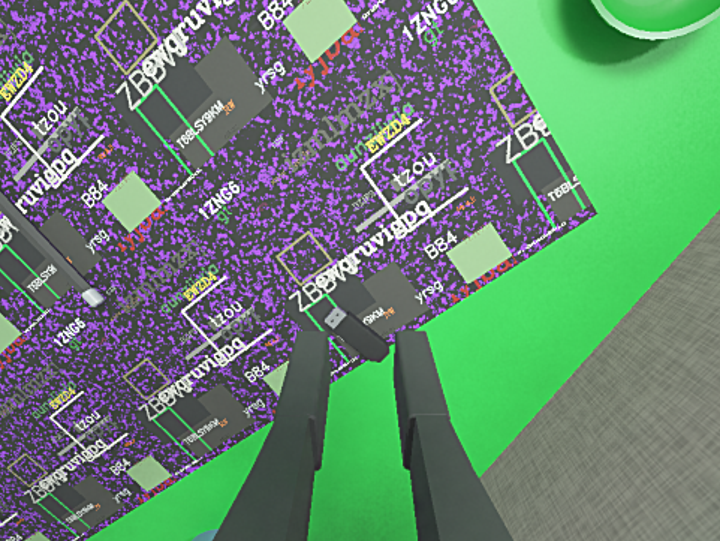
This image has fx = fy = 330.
Operator: 10 cm — is the plug located at column 358, row 334 closer than that to the camera?
Robot: no
Operator: the pencil located at column 41, row 243 further from lens than the spot at column 650, row 346
Robot: no
Operator: Which is the more faraway one, the spot at column 440, row 224 or the spot at column 95, row 405?
Robot: spot at column 95, row 405
